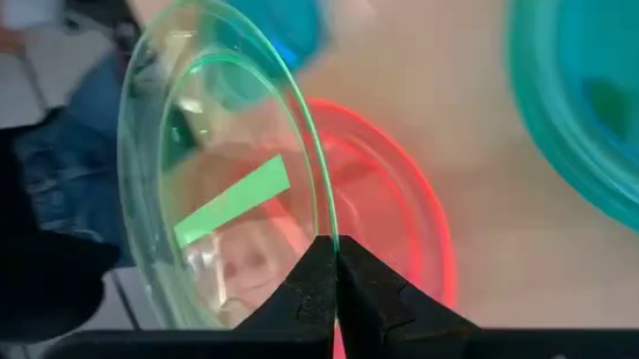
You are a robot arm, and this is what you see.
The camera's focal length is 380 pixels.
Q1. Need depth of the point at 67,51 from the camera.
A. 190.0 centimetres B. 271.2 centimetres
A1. A. 190.0 centimetres

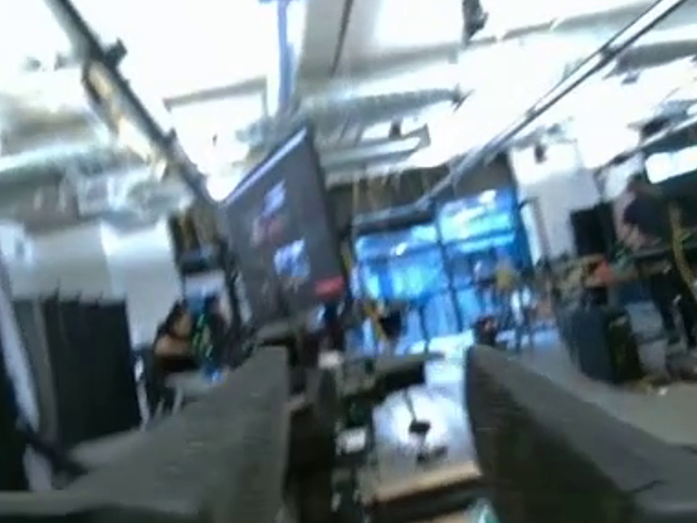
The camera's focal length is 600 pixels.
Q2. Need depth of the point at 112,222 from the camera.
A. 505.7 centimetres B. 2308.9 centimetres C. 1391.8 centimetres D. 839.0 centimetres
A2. A. 505.7 centimetres

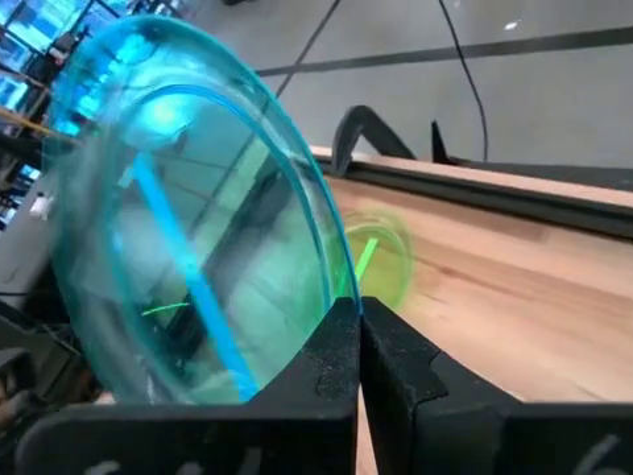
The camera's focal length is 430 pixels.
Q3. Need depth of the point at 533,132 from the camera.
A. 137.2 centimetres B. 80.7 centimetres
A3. A. 137.2 centimetres

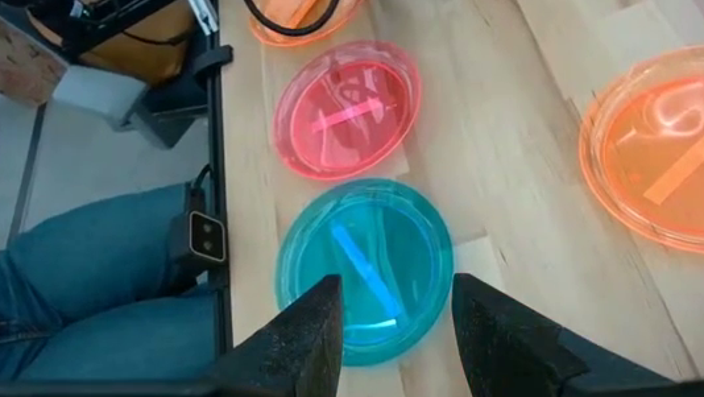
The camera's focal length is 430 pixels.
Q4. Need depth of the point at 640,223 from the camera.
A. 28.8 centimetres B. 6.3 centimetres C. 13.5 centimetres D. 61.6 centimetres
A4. A. 28.8 centimetres

